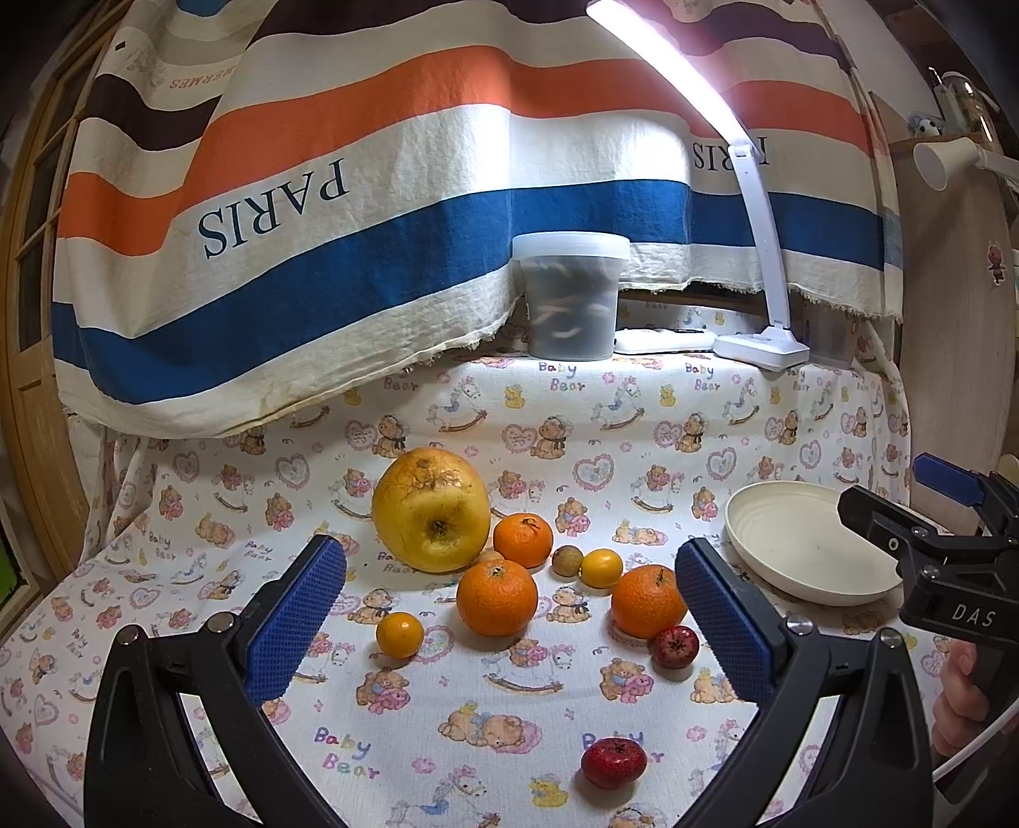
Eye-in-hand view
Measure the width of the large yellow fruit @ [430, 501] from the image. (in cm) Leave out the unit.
8.2
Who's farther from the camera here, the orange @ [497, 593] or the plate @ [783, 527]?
plate
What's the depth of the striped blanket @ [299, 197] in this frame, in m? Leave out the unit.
0.223
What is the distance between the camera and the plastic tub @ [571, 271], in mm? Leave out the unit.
292
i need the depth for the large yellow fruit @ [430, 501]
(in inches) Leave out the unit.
9.7
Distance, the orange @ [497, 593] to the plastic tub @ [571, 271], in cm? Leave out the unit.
24.0
